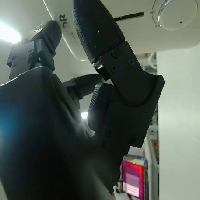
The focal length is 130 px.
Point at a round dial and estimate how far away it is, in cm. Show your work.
Position in the image: (174, 13)
Edge pixels: (158, 15), (195, 15)
Size in pixels = 195 - 158 = 37 px
True size ≈ 2.9 cm
Distance = focal length * true size / size in pixels = 130 * 2.9 / 37 = 10.2 cm
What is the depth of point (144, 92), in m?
0.072
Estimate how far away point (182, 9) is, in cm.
10.1
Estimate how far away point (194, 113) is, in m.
0.199
